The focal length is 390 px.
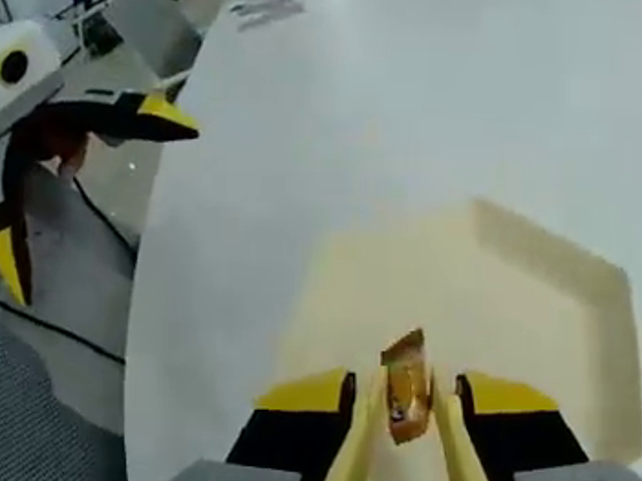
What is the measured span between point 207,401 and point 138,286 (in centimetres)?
14.0

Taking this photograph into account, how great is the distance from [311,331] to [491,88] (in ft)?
1.10

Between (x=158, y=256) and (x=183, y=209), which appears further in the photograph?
(x=183, y=209)

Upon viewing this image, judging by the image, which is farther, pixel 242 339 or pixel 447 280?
pixel 242 339

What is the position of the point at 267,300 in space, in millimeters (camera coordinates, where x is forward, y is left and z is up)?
(282, 40, -44)

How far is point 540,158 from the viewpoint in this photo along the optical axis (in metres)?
0.29

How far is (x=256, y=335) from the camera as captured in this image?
0.872 ft

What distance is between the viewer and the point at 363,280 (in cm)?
25.4

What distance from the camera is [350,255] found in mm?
256

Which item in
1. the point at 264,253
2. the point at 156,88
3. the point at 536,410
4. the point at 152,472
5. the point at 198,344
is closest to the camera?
the point at 536,410

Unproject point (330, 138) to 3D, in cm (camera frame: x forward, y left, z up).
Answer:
(38.8, -0.8, 10.4)

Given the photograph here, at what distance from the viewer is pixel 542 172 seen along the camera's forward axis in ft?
0.94

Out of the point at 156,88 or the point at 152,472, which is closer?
the point at 152,472

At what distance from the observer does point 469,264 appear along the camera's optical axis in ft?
0.81

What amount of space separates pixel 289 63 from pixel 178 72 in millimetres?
930

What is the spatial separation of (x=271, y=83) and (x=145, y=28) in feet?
3.54

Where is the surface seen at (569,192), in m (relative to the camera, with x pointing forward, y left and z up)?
(0.263, -0.199, 0.036)

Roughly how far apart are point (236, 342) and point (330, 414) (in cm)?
19.4

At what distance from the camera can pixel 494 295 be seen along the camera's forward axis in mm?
228

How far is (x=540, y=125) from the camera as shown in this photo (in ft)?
1.06

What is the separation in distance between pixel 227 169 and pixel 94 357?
0.768 ft

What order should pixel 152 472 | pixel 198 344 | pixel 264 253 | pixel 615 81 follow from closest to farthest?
pixel 152 472 < pixel 198 344 < pixel 264 253 < pixel 615 81

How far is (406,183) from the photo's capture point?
1.044 ft
